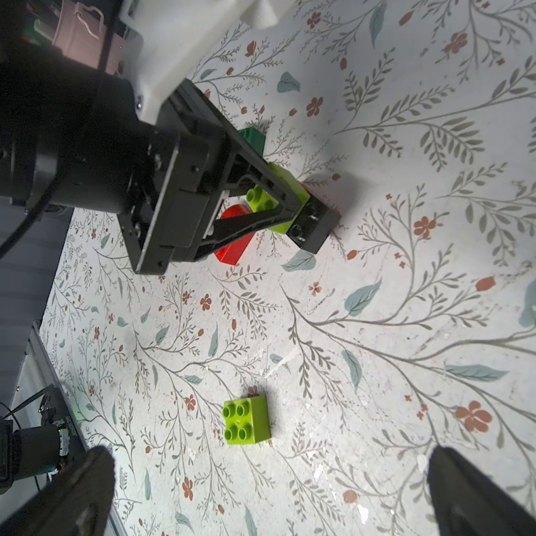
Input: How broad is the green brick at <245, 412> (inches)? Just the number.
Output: 1.5
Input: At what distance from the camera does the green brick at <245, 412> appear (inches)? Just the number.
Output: 10.1
